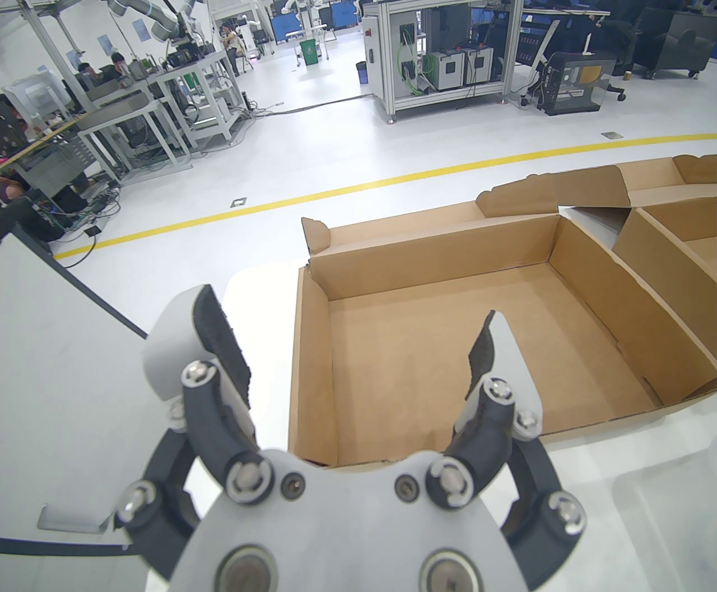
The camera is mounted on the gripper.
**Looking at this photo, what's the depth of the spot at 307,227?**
0.37 m

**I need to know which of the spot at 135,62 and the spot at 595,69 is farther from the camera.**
the spot at 135,62

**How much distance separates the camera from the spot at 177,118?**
2.94 m

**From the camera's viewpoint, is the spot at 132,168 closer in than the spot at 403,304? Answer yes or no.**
no

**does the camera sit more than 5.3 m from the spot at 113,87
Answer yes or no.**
no

